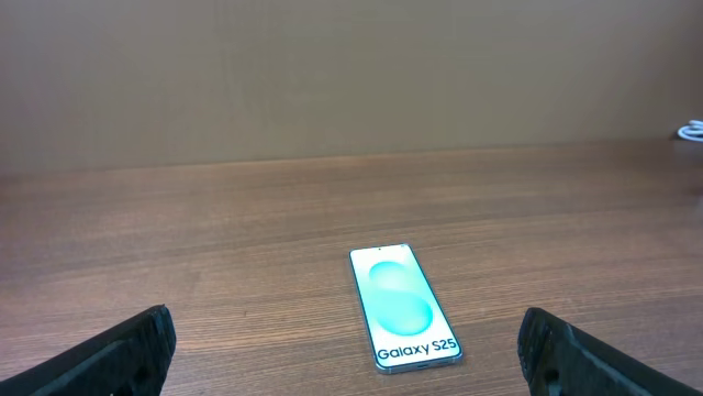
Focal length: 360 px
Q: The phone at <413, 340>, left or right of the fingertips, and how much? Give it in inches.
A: My estimate is 2.0 in right.
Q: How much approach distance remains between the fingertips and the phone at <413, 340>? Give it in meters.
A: 0.139 m ahead.
